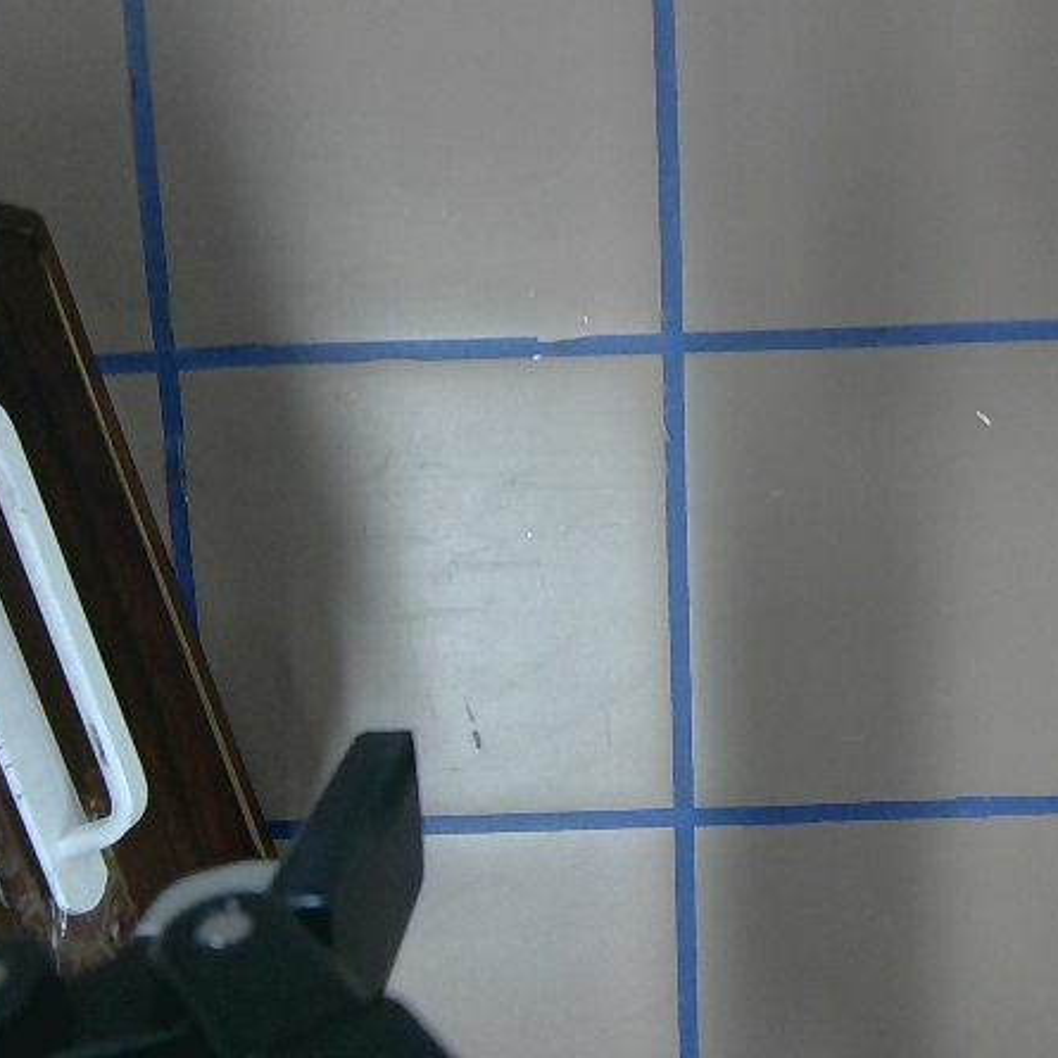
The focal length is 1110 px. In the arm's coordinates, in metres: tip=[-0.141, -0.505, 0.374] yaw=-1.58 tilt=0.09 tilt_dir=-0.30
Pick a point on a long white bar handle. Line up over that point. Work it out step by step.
Long white bar handle: pixel (67, 838)
Going straight down, the gripper lands at: (694, 468)
Offset right in the picture ≈ -0.216 m
Offset up in the picture ≈ -0.105 m
Picture right, in the arm's axes = (cos(yaw), sin(yaw)) = (cos(-1.58), sin(-1.58)) = (-0.009, -1.000)
Picture up, in the arm's axes = (-sin(yaw), cos(yaw)) = (1.000, -0.009)
Move = offset right × picture right + offset up × picture up = -0.216 × (-0.009, -1.000) + (-0.105) × (1.000, -0.009) = (-0.103, 0.217) m
Target = tip + move = (-0.141, -0.505) + (-0.103, 0.217) = (-0.244, -0.288) m
Distance to move = √((-0.103)² + 0.217²) = 0.240 m
Already lined up (within 0.02 m)? 0.240 ≥ 0.02, so no
